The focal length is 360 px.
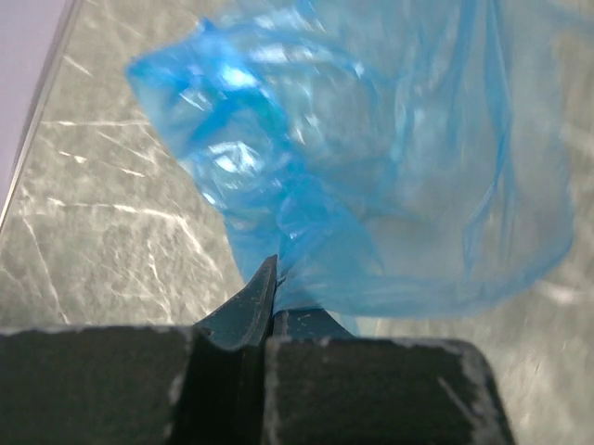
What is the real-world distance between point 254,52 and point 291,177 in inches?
5.37

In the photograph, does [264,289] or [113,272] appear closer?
[264,289]

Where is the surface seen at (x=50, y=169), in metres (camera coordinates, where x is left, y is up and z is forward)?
(0.307, 0.070, 0.450)

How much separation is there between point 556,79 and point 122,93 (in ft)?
1.42

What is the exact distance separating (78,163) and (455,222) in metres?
0.42

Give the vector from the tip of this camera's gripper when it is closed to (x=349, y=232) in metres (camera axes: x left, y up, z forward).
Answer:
(-0.051, 0.012, 0.156)

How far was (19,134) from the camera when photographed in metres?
0.49

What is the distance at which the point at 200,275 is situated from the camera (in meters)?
0.35

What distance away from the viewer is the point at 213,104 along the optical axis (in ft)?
1.20

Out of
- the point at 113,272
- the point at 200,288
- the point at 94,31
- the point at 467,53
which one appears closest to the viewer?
the point at 467,53

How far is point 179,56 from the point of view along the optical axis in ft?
1.28

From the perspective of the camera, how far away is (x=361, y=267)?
299mm

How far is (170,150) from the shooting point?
1.263 ft

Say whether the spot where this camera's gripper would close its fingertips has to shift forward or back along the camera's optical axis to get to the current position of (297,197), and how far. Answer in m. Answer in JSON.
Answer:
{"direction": "forward", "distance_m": 0.172}

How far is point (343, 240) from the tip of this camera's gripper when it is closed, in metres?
0.16

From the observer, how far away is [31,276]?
0.43 metres

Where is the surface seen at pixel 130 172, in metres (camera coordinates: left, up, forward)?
(0.184, 0.058, 0.403)

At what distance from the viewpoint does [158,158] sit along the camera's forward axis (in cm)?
39.3

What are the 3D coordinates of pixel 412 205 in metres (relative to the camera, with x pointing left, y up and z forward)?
(-0.094, 0.016, 0.293)

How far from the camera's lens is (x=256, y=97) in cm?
34.4

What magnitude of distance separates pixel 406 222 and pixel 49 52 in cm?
52.4

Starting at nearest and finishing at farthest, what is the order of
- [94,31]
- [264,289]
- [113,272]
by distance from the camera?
[264,289] → [113,272] → [94,31]

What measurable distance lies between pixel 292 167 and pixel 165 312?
0.629ft

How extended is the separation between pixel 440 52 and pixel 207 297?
11.85 inches

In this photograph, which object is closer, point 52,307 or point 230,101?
point 230,101

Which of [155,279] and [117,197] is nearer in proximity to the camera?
[155,279]

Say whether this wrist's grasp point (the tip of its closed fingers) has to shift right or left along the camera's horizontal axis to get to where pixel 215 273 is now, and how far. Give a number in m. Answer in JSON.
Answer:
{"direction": "left", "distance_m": 0.070}
